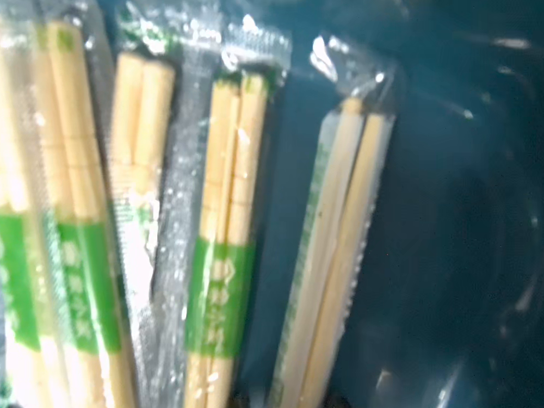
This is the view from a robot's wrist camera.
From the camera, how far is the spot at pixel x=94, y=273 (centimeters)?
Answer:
8.0
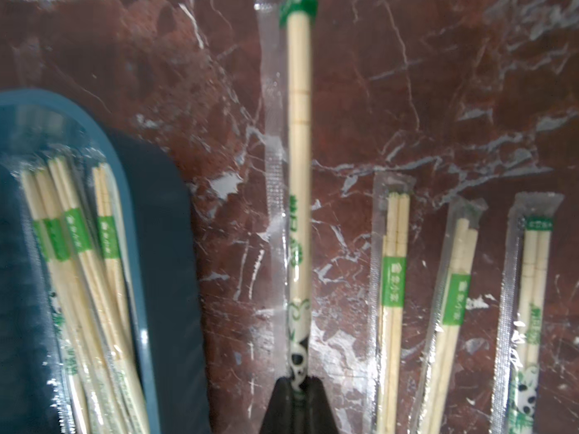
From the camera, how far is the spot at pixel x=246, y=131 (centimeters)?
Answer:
17.3
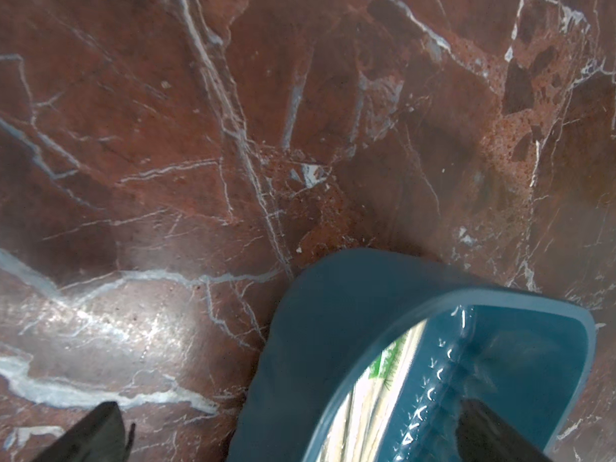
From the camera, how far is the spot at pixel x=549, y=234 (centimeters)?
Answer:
25.0
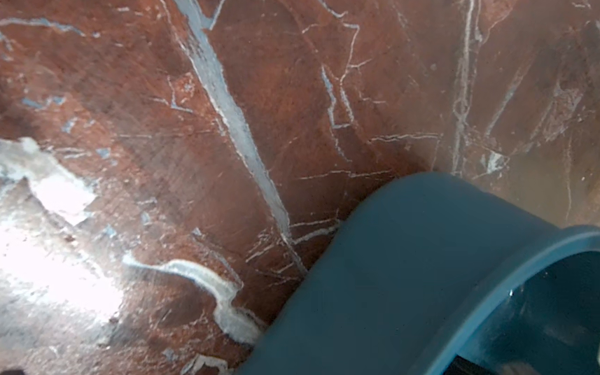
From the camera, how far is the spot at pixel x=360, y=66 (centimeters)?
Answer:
15.9
